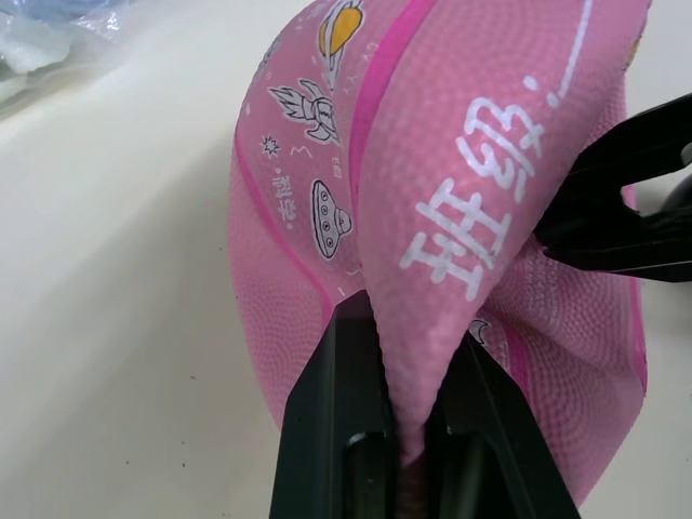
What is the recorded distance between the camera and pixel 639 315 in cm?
12.8

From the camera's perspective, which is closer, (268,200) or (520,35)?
(520,35)

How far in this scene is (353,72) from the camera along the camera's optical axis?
80mm

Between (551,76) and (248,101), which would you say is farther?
(248,101)

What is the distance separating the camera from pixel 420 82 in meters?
0.07

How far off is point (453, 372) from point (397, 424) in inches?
0.45

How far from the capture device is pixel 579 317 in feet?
0.41

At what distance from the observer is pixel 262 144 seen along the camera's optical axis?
13.9 centimetres

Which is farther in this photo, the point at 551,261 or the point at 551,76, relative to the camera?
the point at 551,261

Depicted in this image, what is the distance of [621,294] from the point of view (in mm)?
124

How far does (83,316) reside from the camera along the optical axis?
0.23 meters

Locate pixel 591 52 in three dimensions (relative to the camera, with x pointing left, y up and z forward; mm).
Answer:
(-41, 34, 69)

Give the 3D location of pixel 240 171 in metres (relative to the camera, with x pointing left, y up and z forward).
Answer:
(0.036, 0.030, 0.148)

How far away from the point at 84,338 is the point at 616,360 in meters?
0.24

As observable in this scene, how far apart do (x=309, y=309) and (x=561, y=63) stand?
89mm

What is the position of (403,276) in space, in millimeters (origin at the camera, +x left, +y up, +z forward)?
(-8, -3, 60)

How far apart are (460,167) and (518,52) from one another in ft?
0.07

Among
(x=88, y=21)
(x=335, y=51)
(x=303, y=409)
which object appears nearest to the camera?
(x=303, y=409)

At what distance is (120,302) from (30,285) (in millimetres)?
60

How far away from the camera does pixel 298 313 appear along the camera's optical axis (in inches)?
5.10

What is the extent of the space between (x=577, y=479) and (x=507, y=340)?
0.112ft

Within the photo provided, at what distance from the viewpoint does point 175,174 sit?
0.898 feet

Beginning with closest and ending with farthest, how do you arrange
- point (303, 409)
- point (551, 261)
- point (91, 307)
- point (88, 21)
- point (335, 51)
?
point (303, 409)
point (335, 51)
point (551, 261)
point (91, 307)
point (88, 21)
